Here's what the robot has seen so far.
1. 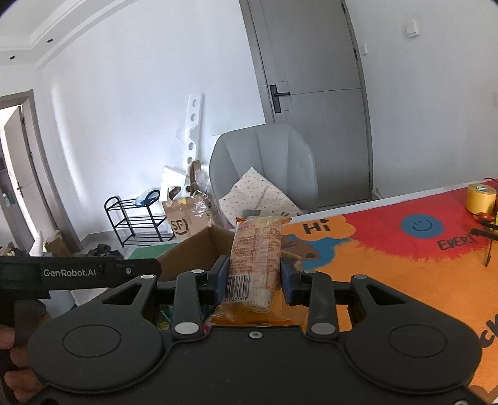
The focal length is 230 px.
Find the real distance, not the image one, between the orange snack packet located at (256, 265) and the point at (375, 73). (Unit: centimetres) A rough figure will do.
183
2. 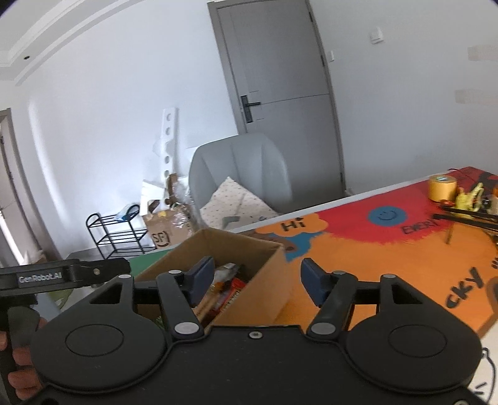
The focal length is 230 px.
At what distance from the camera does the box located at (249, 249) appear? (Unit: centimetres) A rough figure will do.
33
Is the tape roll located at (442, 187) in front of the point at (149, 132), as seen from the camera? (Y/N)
Y
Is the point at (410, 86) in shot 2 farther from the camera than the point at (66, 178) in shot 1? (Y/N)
N
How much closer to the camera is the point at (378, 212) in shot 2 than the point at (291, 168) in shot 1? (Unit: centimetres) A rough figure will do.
54
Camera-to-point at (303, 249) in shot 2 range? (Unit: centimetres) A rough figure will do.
44
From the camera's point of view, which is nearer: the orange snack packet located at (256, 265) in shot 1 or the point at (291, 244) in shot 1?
orange snack packet located at (256, 265) in shot 1
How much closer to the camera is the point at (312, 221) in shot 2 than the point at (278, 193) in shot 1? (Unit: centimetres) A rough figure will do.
49
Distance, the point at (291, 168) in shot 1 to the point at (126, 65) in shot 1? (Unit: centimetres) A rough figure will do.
180
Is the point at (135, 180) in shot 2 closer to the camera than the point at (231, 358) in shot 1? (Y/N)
N
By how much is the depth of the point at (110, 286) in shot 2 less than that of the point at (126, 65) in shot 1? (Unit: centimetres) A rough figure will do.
149
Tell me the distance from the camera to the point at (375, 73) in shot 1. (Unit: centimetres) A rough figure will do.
136
